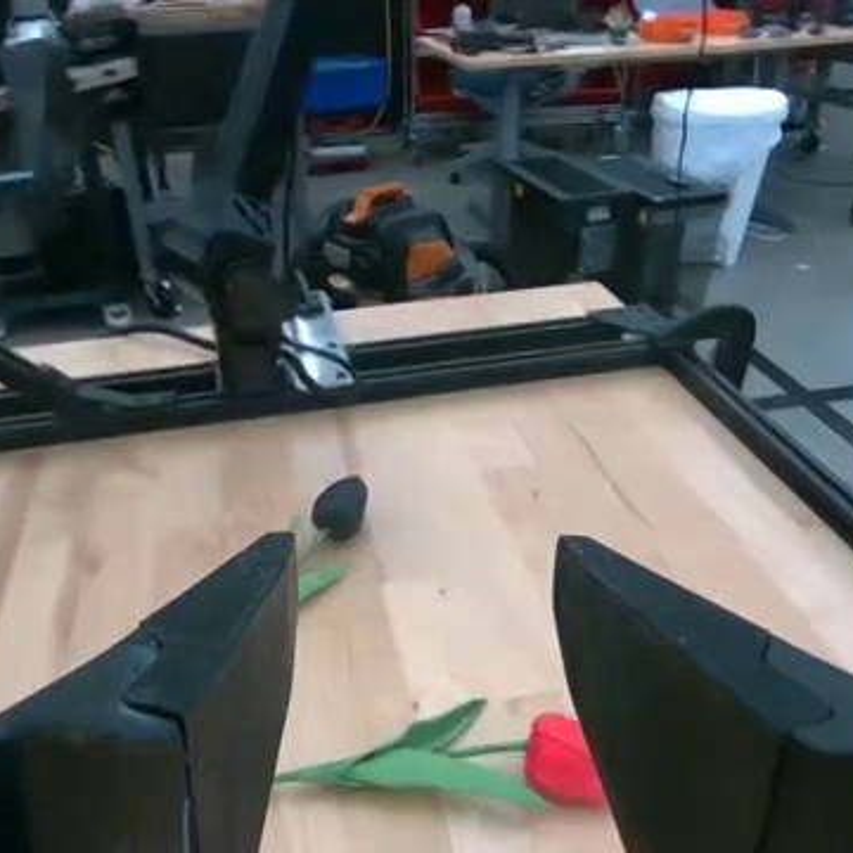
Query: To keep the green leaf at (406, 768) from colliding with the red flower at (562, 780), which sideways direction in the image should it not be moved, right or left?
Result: right
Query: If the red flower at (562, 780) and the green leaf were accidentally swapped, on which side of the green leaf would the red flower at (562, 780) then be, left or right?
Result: left
